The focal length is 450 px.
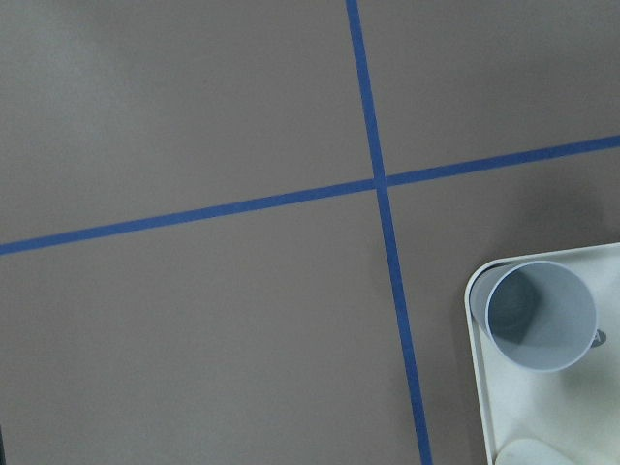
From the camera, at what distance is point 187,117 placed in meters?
0.419

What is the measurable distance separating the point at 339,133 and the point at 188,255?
0.179 metres

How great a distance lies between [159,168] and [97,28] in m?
0.146

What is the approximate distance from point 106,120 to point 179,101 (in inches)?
2.88

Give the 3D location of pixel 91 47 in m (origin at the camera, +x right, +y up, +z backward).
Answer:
(-0.207, 0.177, -0.425)

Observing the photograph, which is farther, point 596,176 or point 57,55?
point 57,55

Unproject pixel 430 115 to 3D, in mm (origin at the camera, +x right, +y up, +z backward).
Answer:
(107, 107, -402)

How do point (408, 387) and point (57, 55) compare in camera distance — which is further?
point (57, 55)

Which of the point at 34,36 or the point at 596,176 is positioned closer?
the point at 596,176

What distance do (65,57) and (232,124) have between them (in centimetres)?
17.5

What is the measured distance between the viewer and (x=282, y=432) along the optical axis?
410 mm

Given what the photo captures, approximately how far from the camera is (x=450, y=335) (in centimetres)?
39.9

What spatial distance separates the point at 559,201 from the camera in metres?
0.394

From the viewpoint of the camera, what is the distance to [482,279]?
375 millimetres

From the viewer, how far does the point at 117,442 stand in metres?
0.422

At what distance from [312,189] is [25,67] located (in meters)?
0.301

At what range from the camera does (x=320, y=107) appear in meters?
0.410

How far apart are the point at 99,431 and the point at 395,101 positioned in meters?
0.412

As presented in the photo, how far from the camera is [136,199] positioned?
422 mm

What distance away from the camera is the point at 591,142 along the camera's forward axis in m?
0.392

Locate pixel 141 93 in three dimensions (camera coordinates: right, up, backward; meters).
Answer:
(-0.158, 0.133, -0.422)
